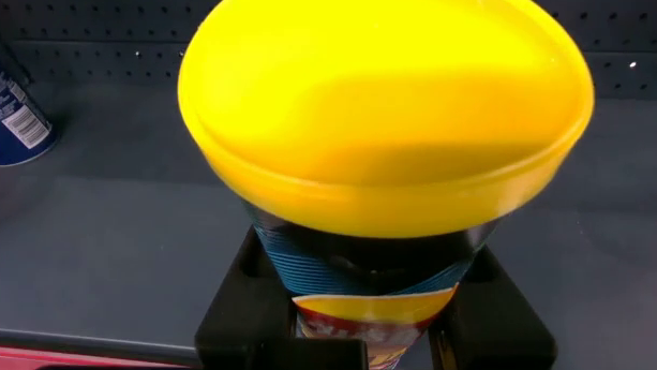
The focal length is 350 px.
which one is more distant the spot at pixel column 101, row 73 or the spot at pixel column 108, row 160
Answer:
Of the spot at pixel column 101, row 73 and the spot at pixel column 108, row 160, the one with the larger depth is the spot at pixel column 101, row 73.
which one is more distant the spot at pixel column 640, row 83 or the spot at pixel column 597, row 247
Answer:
Of the spot at pixel column 640, row 83 and the spot at pixel column 597, row 247, the one with the larger depth is the spot at pixel column 640, row 83.
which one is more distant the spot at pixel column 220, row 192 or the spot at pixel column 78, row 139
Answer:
Of the spot at pixel column 220, row 192 and the spot at pixel column 78, row 139, the one with the larger depth is the spot at pixel column 78, row 139.
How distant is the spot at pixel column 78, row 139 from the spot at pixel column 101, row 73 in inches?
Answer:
distance from the spot at pixel column 101, row 73 to the spot at pixel column 78, row 139 is roughly 4.1 in
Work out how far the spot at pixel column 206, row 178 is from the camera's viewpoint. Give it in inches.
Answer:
The camera is separated from the spot at pixel column 206, row 178 by 12.3 in.
